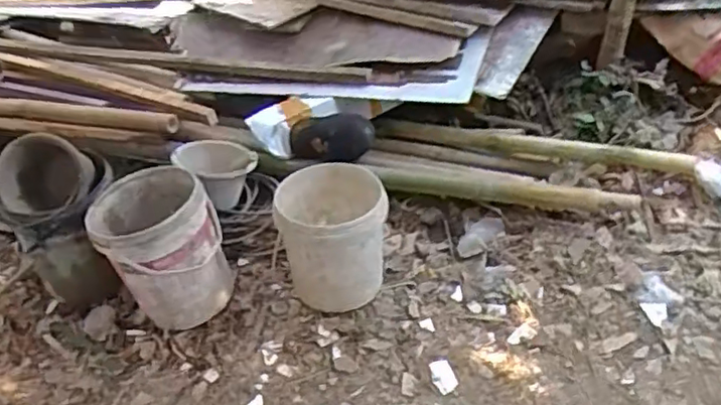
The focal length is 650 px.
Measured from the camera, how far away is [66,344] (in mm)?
1988

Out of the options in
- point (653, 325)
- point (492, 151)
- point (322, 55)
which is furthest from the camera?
point (322, 55)

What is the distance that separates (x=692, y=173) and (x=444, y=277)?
2.854ft

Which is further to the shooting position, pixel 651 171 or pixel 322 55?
pixel 322 55

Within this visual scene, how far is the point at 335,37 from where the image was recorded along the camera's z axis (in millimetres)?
2594

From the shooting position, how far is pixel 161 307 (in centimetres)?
190.0

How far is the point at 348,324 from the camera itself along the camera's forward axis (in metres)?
1.885

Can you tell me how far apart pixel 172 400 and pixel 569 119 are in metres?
1.648

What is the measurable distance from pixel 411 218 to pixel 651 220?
0.764 metres

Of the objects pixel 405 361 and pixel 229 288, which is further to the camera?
pixel 229 288

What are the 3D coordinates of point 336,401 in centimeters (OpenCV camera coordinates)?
(-6.3, 52.8, 171.4)

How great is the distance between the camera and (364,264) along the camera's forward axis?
1790 mm

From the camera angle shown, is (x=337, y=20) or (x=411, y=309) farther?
(x=337, y=20)

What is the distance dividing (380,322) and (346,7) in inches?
54.08

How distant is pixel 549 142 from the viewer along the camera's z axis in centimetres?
224.2

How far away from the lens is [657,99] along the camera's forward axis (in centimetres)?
223.5

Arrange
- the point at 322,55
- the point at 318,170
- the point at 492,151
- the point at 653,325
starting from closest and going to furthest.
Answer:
the point at 653,325, the point at 318,170, the point at 492,151, the point at 322,55

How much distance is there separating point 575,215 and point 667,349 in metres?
0.488

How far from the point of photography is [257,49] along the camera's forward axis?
270.1 cm

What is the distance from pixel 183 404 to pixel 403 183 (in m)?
0.990

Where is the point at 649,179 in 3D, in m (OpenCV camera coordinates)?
(0.948, -0.074, 2.123)

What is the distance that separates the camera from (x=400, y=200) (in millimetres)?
2211

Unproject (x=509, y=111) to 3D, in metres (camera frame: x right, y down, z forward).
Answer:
(0.546, -0.335, 2.377)
